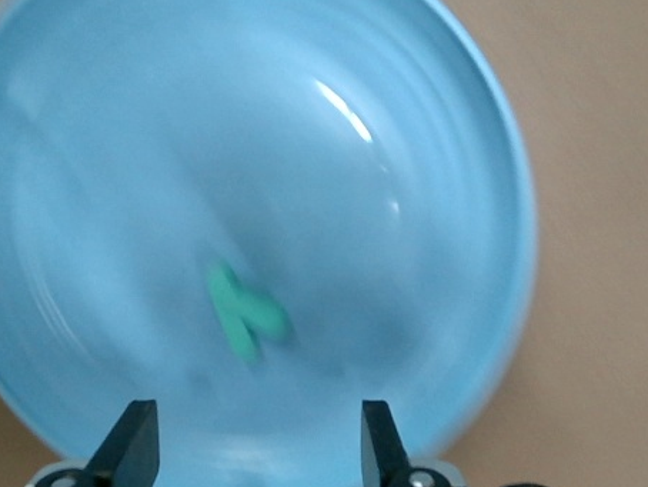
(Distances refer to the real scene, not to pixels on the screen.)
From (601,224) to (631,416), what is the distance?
70mm

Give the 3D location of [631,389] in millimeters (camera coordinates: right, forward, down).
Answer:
(108, 202, 51)

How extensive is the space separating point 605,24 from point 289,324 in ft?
0.472

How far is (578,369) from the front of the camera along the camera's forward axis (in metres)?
0.202

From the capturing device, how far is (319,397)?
201 millimetres

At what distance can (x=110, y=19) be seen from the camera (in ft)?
0.572

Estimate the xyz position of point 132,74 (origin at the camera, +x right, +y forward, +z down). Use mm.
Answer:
(-66, 183, -58)

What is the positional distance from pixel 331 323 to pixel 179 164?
0.077m

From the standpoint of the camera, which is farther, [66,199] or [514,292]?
[66,199]

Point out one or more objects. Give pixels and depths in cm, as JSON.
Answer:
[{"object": "blue plate", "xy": [117, 156], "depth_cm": 19.0}]

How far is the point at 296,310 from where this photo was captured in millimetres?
197

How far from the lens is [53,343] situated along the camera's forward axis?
200mm

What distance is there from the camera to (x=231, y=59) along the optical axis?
18.1cm

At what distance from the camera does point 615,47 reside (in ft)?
0.586

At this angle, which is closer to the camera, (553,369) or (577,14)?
(577,14)

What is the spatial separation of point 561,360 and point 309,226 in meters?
0.101

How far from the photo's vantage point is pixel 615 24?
0.177 meters
